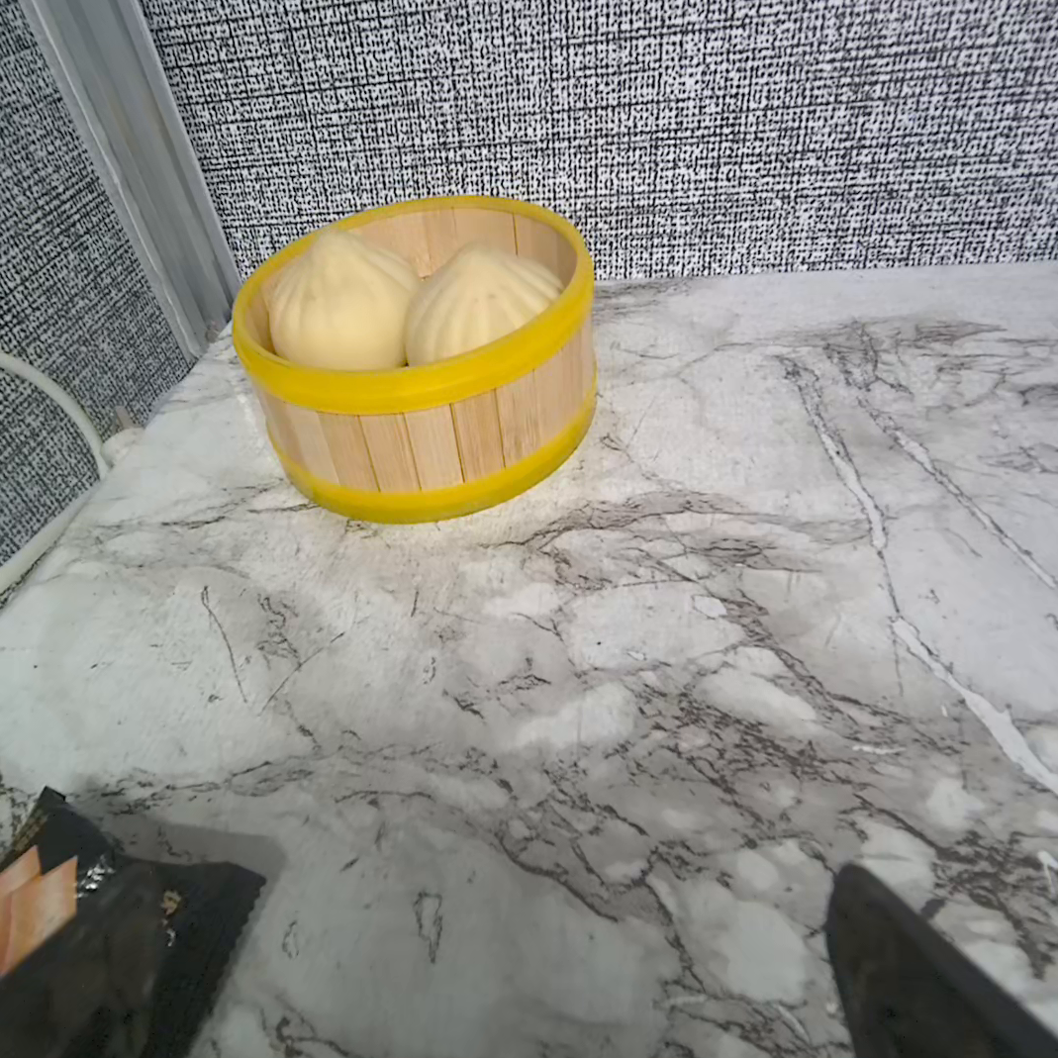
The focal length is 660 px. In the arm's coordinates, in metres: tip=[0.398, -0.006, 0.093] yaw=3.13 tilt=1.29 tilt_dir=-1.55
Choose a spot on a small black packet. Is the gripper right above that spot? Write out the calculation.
Small black packet: at (31, 906)
Where the gripper would land: (517, 1042)
Offset right in the picture ≈ -0.123 m
Offset up in the picture ≈ 0.027 m
Picture right, in the arm's axes = (cos(yaw), sin(yaw)) = (cos(3.13), sin(3.13)) = (-1.000, 0.012)
Picture up, in the arm's axes = (-sin(yaw), cos(yaw)) = (-0.012, -1.000)
Move = offset right × picture right + offset up × picture up = -0.123 × (-1.000, 0.012) + 0.027 × (-0.012, -1.000) = (0.123, -0.028) m
Target = tip + move = (0.398, -0.006) + (0.123, -0.028) = (0.521, -0.034) m
Length of the move = √(0.123² + (-0.028)²) = 0.126 m
Lined up (within 0.02 m)? 0.126 ≥ 0.02, so no
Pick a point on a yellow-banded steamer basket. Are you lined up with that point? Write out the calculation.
Yellow-banded steamer basket: at (410, 432)
Where the gripper would land: (517, 1042)
Offset right in the picture ≈ -0.029 m
Offset up in the picture ≈ 0.169 m
Picture right, in the arm's axes = (cos(yaw), sin(yaw)) = (cos(3.13), sin(3.13)) = (-1.000, 0.012)
Picture up, in the arm's axes = (-sin(yaw), cos(yaw)) = (-0.012, -1.000)
Move = offset right × picture right + offset up × picture up = -0.029 × (-1.000, 0.012) + 0.169 × (-0.012, -1.000) = (0.027, -0.169) m
Target = tip + move = (0.398, -0.006) + (0.027, -0.169) = (0.425, -0.175) m
Length of the move = √(0.027² + (-0.169)²) = 0.171 m
Lined up (within 0.02 m)? 0.171 ≥ 0.02, so no
